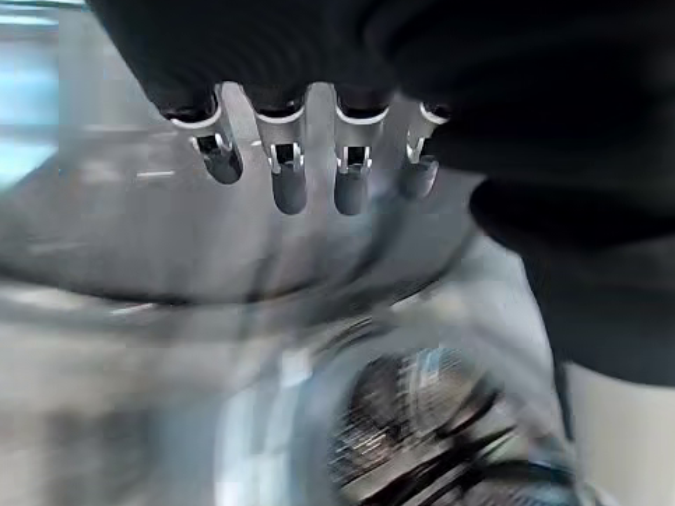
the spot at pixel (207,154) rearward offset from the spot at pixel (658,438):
0.079 meters
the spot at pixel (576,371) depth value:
0.074 meters
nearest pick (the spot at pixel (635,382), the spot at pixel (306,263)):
The spot at pixel (635,382)
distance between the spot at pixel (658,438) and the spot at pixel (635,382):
0.012 meters
